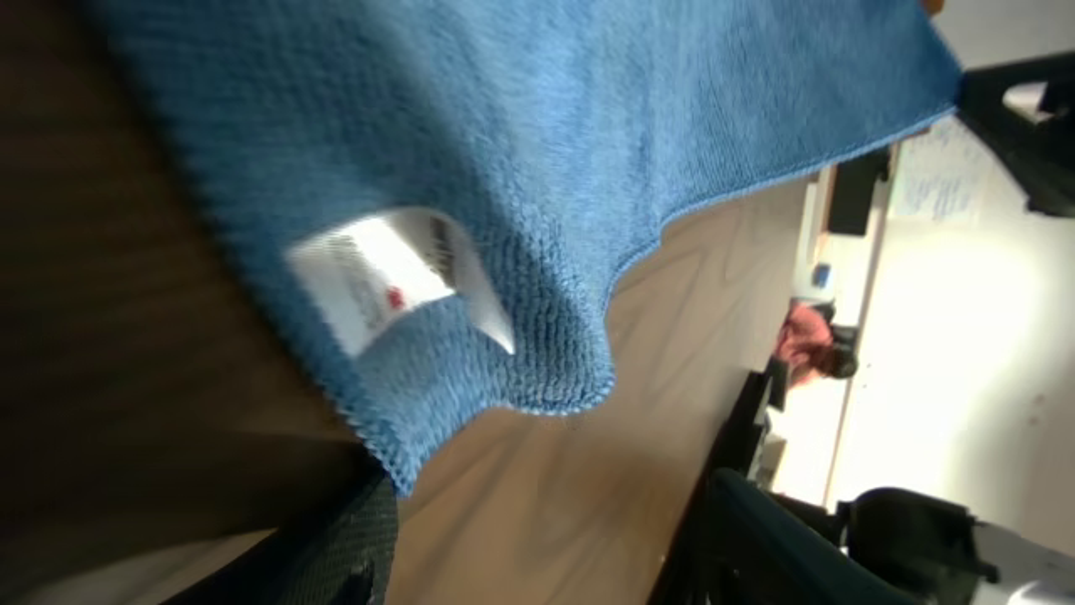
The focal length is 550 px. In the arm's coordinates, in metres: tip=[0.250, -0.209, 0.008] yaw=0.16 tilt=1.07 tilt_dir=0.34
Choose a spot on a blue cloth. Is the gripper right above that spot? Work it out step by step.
Blue cloth: pixel (558, 118)
Where the gripper would land: (438, 461)
Error right in the image ≈ 0.048 m
Error up in the image ≈ 0.064 m
Image right, in the arm's axes = (cos(yaw), sin(yaw)) = (cos(0.16), sin(0.16)) = (0.987, 0.159)
Image up, in the arm's axes = (-sin(yaw), cos(yaw)) = (-0.159, 0.987)
Move = error right × image right + error up × image up = 0.048 × (0.987, 0.159) + 0.064 × (-0.159, 0.987) = (0.037, 0.071) m
Target = tip + move = (0.250, -0.209) + (0.037, 0.071) = (0.287, -0.138) m
Length of the move = √(0.037² + 0.071²) = 0.080 m
Lined up (within 0.02 m)? 0.080 ≥ 0.02, so no
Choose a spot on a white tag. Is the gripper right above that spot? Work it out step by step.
White tag: pixel (382, 266)
Where the gripper would land: (438, 461)
Error right in the image ≈ -0.010 m
Error up in the image ≈ 0.041 m
Image right, in the arm's axes = (cos(yaw), sin(yaw)) = (cos(0.16), sin(0.16)) = (0.987, 0.159)
Image up, in the arm's axes = (-sin(yaw), cos(yaw)) = (-0.159, 0.987)
Move = error right × image right + error up × image up = -0.010 × (0.987, 0.159) + 0.041 × (-0.159, 0.987) = (-0.016, 0.039) m
Target = tip + move = (0.250, -0.209) + (-0.016, 0.039) = (0.234, -0.170) m
Length of the move = √((-0.016)² + 0.039²) = 0.042 m
Lined up (within 0.02 m)? 0.042 ≥ 0.02, so no
